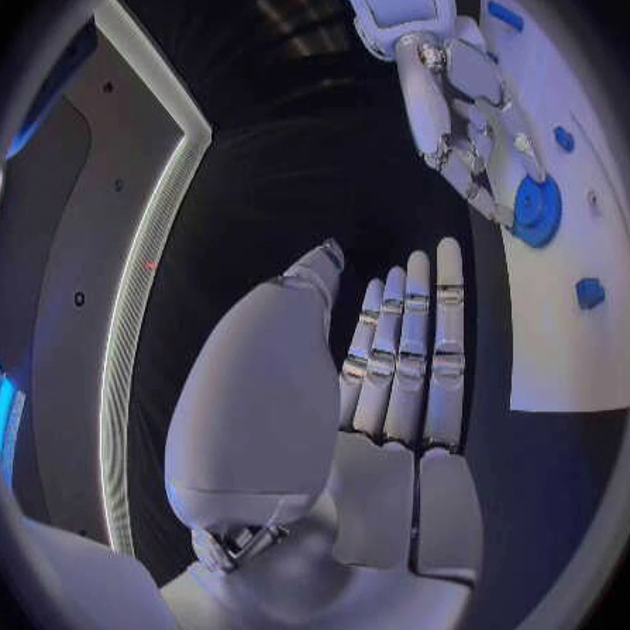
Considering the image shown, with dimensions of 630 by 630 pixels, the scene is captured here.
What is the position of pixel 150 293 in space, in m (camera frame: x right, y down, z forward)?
(-0.998, -0.108, 0.891)

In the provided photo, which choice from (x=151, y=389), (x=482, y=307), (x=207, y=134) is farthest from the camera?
(x=207, y=134)

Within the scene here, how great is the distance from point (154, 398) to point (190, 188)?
3.638 feet

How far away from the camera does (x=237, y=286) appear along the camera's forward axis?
2.233 feet

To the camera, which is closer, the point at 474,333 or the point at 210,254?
the point at 474,333

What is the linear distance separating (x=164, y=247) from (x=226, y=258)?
0.66m

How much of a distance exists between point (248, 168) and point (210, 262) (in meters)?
0.47

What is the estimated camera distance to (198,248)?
818 mm

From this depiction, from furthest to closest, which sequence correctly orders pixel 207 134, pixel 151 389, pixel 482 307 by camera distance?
pixel 207 134
pixel 151 389
pixel 482 307

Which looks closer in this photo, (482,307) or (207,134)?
(482,307)

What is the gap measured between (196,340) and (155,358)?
33.1 cm

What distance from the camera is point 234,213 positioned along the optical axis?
79.4 cm

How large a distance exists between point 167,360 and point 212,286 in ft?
1.18

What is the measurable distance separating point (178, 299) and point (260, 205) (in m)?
0.53

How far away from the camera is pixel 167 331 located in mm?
746

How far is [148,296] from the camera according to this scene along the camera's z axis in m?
0.89

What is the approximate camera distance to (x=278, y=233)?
2.223 ft

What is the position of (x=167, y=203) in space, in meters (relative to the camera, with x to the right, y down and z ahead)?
(-0.985, -0.603, 0.961)

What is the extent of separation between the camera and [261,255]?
2.207ft

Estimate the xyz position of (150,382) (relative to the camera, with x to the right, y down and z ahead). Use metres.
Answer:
(-0.824, 0.268, 0.711)

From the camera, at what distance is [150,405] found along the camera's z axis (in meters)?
0.68

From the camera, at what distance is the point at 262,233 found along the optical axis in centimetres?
70.1
